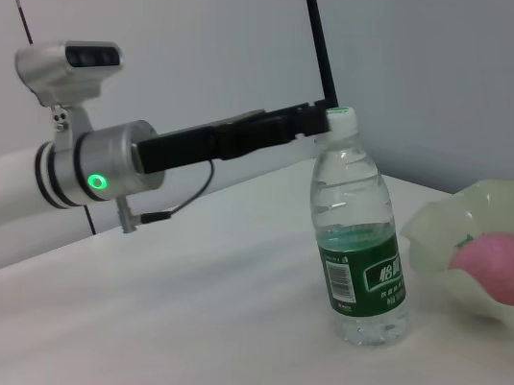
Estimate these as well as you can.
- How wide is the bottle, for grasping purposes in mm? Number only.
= 58
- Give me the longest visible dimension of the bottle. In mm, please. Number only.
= 177
